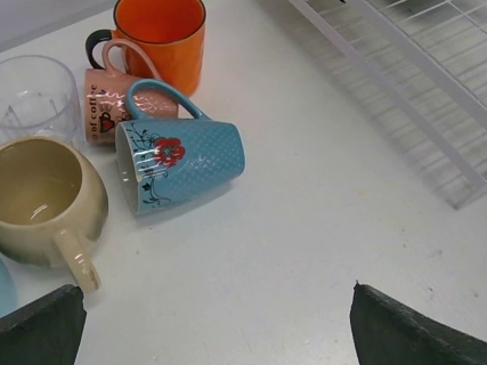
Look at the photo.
Question: Set the gripper width for the light blue cup at [170, 160]: how wide is it? Measure in centimetres. Answer in a sentence.
Answer: That'd be about 10.5 cm.

Question: In the actual world, the beige cup at [39, 195] is how far from the light blue cup at [170, 160]? Measure in centimetres. Answer in a sentence.
Answer: I get 12.6 cm.

